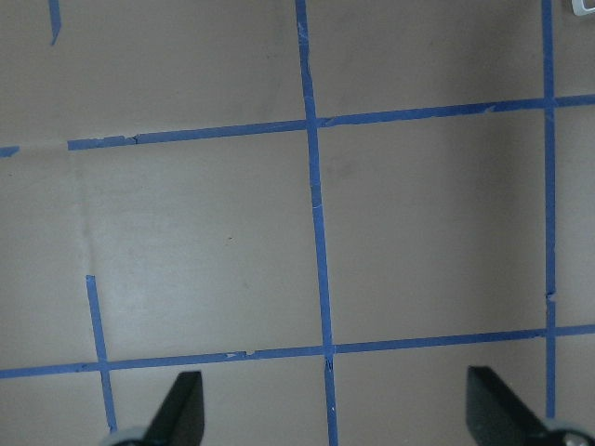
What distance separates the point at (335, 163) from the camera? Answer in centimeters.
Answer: 43.7 cm.
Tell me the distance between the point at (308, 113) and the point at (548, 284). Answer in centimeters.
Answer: 30.6 cm.
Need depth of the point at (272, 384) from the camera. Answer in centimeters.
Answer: 47.0 cm.
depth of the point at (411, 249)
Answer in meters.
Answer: 0.448 m.
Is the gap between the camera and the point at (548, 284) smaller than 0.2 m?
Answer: No.
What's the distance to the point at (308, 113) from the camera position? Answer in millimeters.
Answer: 431 mm.
